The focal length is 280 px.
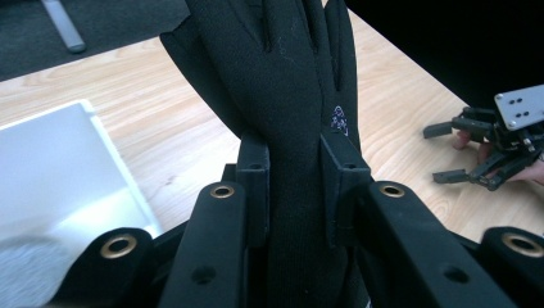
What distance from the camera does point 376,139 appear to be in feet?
1.428

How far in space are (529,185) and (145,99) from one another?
24.08 inches

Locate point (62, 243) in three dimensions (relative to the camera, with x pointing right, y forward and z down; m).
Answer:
(-0.209, 0.275, 0.089)

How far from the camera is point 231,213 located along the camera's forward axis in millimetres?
68

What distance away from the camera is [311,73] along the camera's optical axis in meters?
0.102

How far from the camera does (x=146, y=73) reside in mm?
419

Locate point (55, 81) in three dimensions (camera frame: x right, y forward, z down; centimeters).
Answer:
(-30.0, 38.2, -10.1)

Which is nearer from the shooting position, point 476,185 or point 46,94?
point 46,94

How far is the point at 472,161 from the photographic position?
0.450 metres

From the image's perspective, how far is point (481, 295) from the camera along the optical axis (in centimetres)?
4.6

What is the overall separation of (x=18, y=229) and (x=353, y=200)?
320 millimetres

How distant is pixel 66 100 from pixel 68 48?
3.582ft

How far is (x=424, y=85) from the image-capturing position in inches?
20.90

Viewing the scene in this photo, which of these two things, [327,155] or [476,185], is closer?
[327,155]

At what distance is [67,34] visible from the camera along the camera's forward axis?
1223 mm

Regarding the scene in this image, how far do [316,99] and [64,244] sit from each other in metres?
0.302

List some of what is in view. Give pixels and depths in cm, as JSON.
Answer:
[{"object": "glove", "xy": [291, 128], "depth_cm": 9.8}]

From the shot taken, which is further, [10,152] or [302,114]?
[10,152]
